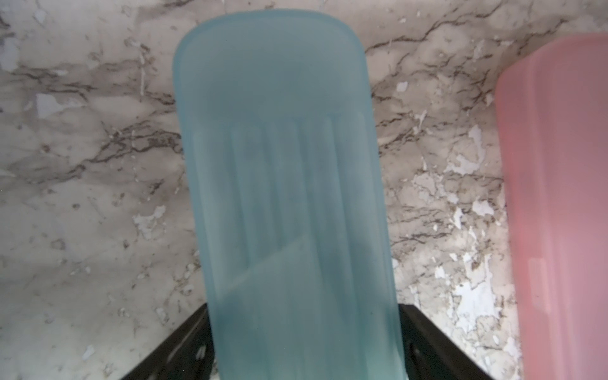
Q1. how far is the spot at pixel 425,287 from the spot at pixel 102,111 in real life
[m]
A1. Roughly 0.170 metres in a straight line.

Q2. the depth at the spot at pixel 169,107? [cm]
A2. Approximately 9.5 centimetres.

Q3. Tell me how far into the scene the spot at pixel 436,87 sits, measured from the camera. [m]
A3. 0.110 metres or so.

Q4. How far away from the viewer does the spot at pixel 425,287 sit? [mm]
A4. It's 110 millimetres away.

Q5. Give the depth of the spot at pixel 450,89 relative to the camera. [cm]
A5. The spot at pixel 450,89 sits about 11.0 centimetres away.

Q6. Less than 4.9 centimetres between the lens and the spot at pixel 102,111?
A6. No.

